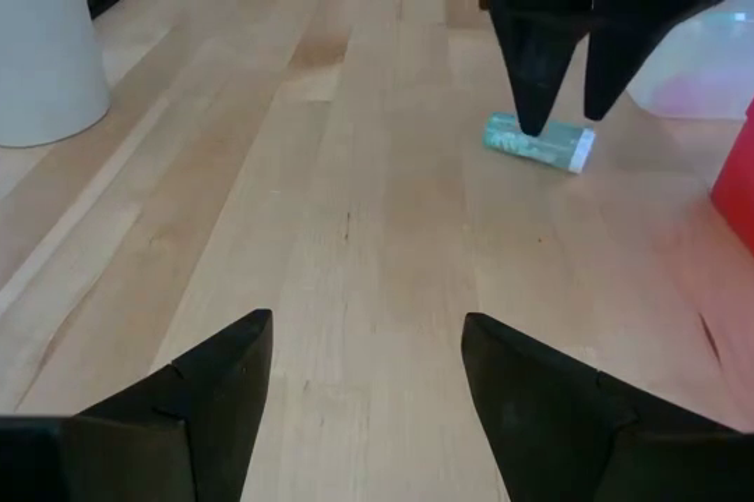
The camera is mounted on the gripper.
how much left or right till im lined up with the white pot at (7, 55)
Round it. Left 21 cm
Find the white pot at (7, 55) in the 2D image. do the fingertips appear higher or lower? Lower
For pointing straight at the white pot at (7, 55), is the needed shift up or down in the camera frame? Up
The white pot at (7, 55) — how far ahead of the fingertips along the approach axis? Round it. 20 cm
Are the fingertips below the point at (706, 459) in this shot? No
